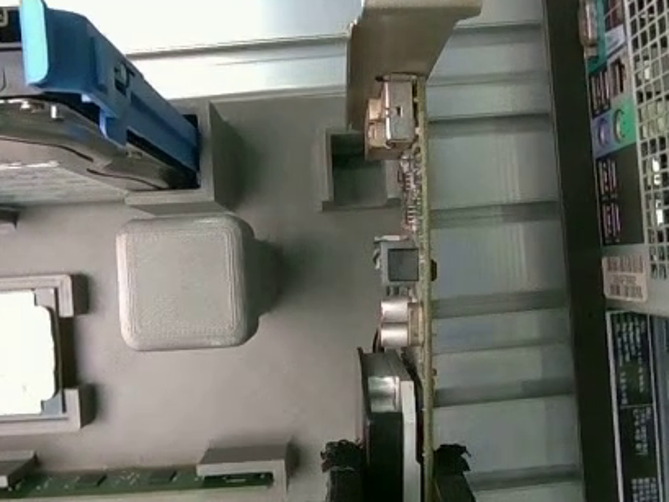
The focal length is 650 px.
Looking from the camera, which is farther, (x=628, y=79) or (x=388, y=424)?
(x=628, y=79)

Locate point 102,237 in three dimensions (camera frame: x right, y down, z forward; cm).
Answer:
(-10.0, -0.5, 28.2)

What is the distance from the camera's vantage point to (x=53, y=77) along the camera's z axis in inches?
4.96

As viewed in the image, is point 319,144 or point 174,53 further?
point 174,53

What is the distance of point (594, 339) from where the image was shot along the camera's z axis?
267 mm

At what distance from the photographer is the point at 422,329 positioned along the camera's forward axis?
15.0cm

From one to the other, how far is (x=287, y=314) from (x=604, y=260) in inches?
5.37

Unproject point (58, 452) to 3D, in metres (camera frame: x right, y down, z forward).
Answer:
(-0.120, 0.087, 0.279)

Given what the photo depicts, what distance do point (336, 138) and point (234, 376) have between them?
113mm

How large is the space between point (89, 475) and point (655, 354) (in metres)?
0.246

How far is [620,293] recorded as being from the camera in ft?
0.823

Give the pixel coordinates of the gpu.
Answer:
(408,251)

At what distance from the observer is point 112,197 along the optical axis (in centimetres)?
27.0

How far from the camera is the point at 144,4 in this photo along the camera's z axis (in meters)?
0.289

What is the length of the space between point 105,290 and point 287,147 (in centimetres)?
10.0

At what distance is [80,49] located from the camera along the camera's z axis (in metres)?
0.132

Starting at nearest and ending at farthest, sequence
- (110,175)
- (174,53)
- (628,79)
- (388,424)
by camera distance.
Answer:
(388,424)
(110,175)
(628,79)
(174,53)

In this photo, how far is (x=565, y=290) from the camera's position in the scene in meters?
0.282
